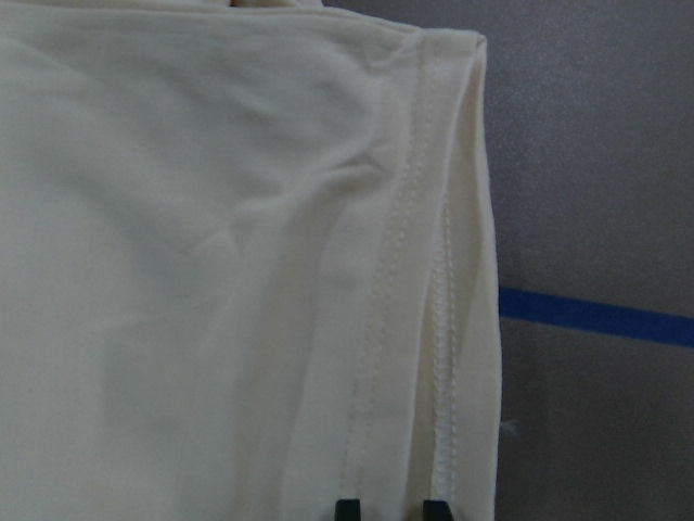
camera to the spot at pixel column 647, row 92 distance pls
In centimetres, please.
17.9 cm
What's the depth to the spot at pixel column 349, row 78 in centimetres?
16.4 cm
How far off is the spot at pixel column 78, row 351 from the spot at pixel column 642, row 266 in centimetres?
18.8 cm
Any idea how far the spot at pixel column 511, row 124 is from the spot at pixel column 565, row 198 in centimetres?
3.2 cm
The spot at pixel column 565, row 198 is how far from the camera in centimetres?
17.4 cm
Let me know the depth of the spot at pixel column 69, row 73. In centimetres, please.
16.8 cm
